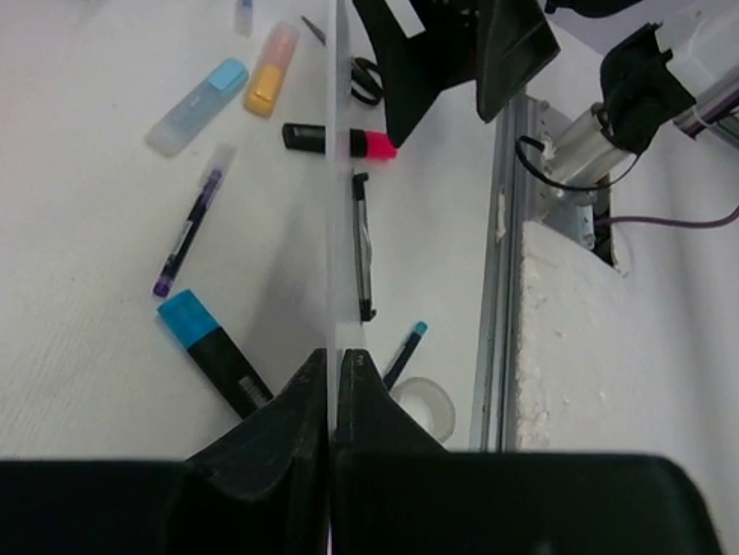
* **point <715, 509> distance from viewpoint:** 0.533m
* **camera depth of point <273, 432>:** 0.090m
* **point <70, 284> observed depth:** 0.352m
* **farther of point <45, 240> and point <531, 104>:** point <531, 104>
* **point <492, 447> observed depth:** 0.450m
* **point <151, 202> camera depth:** 0.406m
